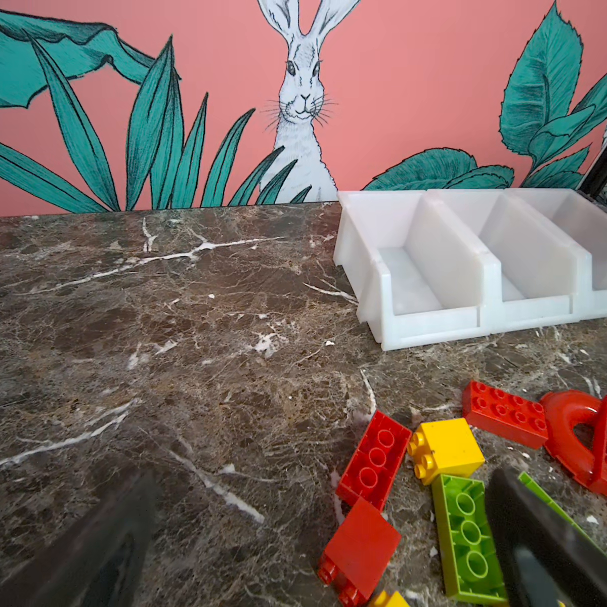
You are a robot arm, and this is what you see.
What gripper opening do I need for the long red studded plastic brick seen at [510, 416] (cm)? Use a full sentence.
For the long red studded plastic brick seen at [510, 416], the width is 3.7 centimeters.
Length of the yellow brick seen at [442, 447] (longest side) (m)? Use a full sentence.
The longest side of the yellow brick seen at [442, 447] is approximately 0.050 meters.
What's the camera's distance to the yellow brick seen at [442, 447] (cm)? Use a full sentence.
The yellow brick seen at [442, 447] has a depth from the camera of 25.4 centimeters.
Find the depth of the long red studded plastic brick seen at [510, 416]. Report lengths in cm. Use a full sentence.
The long red studded plastic brick seen at [510, 416] lies at roughly 29.7 centimeters from the camera.
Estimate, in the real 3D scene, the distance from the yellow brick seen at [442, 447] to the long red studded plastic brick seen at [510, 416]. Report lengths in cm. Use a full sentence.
The distance of the yellow brick seen at [442, 447] from the long red studded plastic brick seen at [510, 416] is about 8.6 centimeters.
